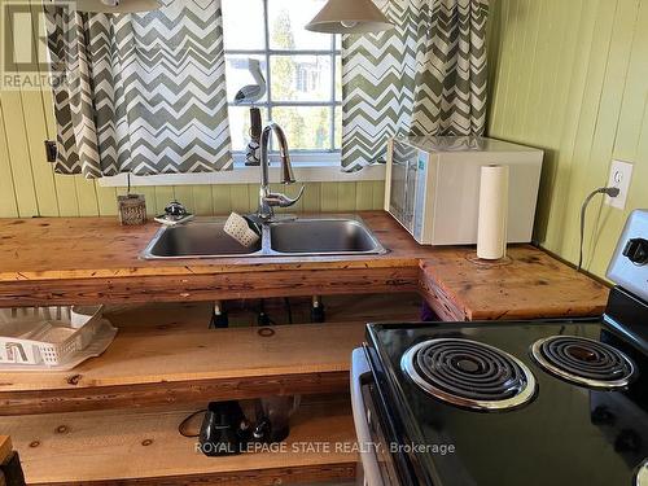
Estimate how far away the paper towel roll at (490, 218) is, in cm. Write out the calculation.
Edge pixels: (493, 165), (490, 260)
Actual size: about 28.5 cm
Size in pixels = sqrt((493 - 490)^2 + (260 - 165)^2) = 95 px
Focal length: about 480 px
Distance from the camera = focal length * actual size / size in pixels = 480 * 28.5 / 95 = 144.0 cm
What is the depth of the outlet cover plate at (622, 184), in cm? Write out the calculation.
Edge pixels: (623, 160), (614, 208)
Actual size: about 12.2 cm
Size in pixels = sqrt((623 - 614)^2 + (208 - 160)^2) = 49 px
Distance from the camera = focal length * actual size / size in pixels = 480 * 12.2 / 49 = 119.5 cm
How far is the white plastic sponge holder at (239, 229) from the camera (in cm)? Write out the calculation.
Edge pixels: (226, 218), (258, 240)
Actual size: about 15.0 cm
Size in pixels = sqrt((258 - 226)^2 + (240 - 218)^2) = 39 px
Distance from the camera = focal length * actual size / size in pixels = 480 * 15.0 / 39 = 184.6 cm
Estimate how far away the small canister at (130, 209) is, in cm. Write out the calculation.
Edge pixels: (132, 193), (132, 225)
Actual size: about 12.3 cm
Size in pixels = 225 - 193 = 32 px
Distance from the camera = focal length * actual size / size in pixels = 480 * 12.3 / 32 = 184.5 cm
